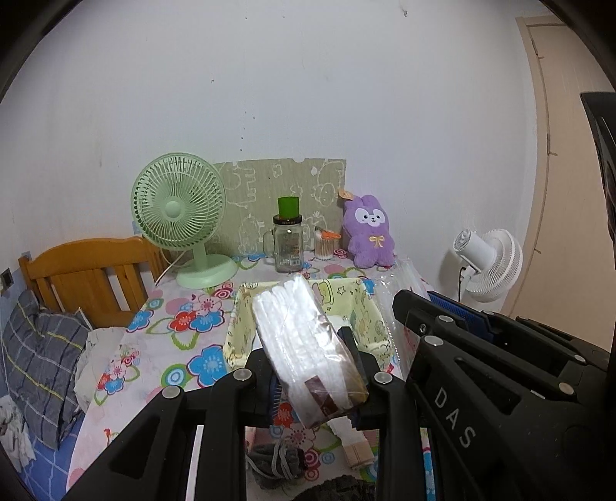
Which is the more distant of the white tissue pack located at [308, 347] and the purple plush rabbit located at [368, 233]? The purple plush rabbit.
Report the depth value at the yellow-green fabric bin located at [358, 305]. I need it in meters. 0.366 meters.
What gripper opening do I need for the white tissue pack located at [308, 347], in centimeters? 2.4 centimeters.
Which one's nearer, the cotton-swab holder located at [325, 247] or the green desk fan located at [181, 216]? The green desk fan.
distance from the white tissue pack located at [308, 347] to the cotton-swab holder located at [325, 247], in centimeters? 59.9 centimeters.
